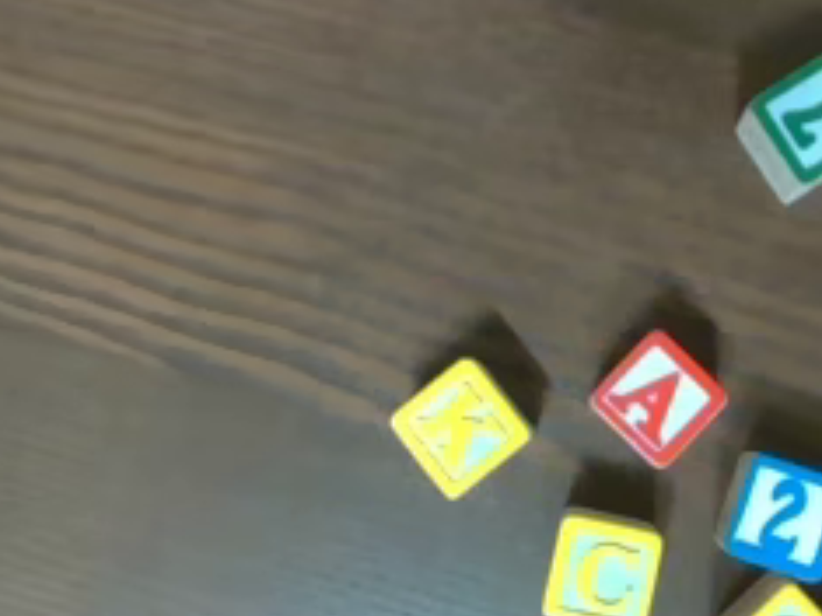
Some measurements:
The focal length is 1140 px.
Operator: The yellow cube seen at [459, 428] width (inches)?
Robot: about 1.2 inches
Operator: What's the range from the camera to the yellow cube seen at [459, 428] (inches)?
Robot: about 12.9 inches
